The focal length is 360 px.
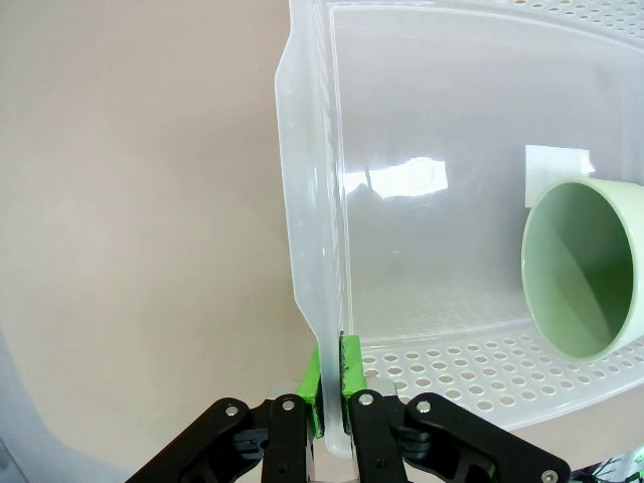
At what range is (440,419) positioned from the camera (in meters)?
0.088

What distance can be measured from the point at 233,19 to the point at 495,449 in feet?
0.800

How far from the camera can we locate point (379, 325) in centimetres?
23.1

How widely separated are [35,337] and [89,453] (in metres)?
0.133

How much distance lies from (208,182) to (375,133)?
10.4cm

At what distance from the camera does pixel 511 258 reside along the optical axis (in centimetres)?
21.9

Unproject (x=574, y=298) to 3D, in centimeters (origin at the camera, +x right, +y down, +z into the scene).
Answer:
(16.2, 3.0, 18.6)

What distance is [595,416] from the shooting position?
9.86 inches

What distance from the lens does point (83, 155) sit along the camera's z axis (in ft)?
0.697

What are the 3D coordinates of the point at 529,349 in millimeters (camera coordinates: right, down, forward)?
(131, 61, 190)

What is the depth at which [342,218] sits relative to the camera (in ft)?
0.705

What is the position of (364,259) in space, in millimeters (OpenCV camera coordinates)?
(31, 6, 220)

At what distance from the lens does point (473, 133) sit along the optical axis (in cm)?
19.7

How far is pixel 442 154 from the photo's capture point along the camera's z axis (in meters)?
0.204

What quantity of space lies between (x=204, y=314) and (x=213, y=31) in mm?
184

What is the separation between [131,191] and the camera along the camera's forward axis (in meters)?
0.217

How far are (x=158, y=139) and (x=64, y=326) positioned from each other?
0.172m

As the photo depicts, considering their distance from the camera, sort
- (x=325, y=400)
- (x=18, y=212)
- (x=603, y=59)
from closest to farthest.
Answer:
(x=325, y=400), (x=603, y=59), (x=18, y=212)

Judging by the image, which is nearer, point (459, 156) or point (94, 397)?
point (459, 156)

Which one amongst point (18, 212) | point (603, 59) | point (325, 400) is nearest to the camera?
point (325, 400)

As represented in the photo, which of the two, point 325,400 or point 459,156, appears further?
point 459,156

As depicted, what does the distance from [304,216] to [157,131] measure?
0.506 ft

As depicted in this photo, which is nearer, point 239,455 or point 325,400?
point 239,455
